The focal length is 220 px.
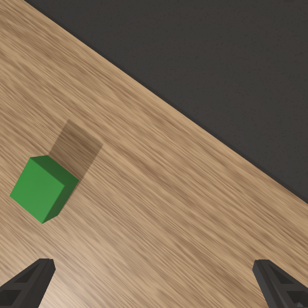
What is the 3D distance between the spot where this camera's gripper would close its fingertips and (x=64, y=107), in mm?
147

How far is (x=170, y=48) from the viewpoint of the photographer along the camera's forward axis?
0.165 m

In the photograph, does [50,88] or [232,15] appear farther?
[50,88]

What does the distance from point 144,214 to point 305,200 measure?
0.116m

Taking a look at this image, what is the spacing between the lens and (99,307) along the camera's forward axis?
197mm

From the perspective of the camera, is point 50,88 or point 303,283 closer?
point 303,283

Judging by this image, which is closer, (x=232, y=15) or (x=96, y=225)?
(x=232, y=15)

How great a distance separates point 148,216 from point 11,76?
173 millimetres

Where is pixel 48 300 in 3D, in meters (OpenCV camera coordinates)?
(-0.100, 0.139, 0.210)

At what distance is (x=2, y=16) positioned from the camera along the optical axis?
0.195 metres

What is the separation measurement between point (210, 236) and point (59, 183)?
0.403 ft

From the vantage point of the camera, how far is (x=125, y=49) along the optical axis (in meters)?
0.173

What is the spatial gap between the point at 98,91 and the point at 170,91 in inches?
2.32

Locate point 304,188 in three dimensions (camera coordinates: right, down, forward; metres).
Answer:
(0.103, 0.024, 0.152)

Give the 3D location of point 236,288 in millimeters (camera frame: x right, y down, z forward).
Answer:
(62, 101, 167)

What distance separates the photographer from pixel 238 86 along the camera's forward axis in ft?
0.512

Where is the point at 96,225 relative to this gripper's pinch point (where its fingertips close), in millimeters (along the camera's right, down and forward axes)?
(-50, 13, 93)

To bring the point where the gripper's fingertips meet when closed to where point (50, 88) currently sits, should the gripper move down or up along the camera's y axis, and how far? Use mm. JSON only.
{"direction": "up", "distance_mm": 105}

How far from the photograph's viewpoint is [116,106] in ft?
0.581

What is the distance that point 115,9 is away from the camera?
172mm

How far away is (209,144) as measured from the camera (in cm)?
16.3

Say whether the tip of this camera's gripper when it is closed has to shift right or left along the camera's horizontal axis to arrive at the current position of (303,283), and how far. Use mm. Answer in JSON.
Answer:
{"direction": "right", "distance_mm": 105}

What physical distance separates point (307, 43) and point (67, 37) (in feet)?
0.581

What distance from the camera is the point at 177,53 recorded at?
0.538ft

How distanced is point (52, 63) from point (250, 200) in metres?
0.193
